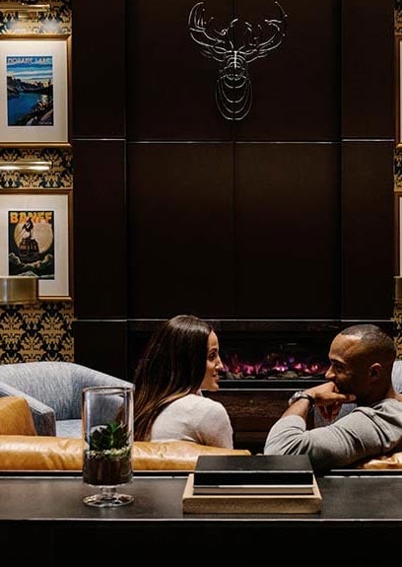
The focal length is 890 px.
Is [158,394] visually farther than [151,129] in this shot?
No

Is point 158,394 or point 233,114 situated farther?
point 233,114

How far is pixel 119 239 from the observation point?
611cm

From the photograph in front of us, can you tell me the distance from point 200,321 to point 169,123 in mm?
3339

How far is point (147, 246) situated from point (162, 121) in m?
0.86

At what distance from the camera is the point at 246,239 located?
6.19 metres

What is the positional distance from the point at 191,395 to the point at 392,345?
686mm

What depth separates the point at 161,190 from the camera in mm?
6178

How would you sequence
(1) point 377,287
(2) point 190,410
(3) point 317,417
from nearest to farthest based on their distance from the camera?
(2) point 190,410
(3) point 317,417
(1) point 377,287

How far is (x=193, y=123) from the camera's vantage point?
6.16 meters

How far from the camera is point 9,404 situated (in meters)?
3.25

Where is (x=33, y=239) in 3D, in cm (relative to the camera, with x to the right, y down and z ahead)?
(-120, -32, 641)

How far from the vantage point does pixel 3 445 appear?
92.3 inches

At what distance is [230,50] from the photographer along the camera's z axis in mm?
6054

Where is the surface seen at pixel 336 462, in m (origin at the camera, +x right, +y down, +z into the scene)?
(0.35, 0.46, 2.27)

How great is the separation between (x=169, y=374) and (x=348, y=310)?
128 inches

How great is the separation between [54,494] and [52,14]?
5044mm

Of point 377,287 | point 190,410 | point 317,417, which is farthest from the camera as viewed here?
point 377,287

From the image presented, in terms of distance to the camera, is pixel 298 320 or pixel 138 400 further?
pixel 298 320

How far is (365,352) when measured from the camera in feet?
8.36

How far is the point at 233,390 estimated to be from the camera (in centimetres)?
596

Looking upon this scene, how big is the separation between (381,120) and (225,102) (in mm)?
1073

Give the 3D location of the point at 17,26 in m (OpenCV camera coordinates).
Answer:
(-1.31, -1.83, 6.42)
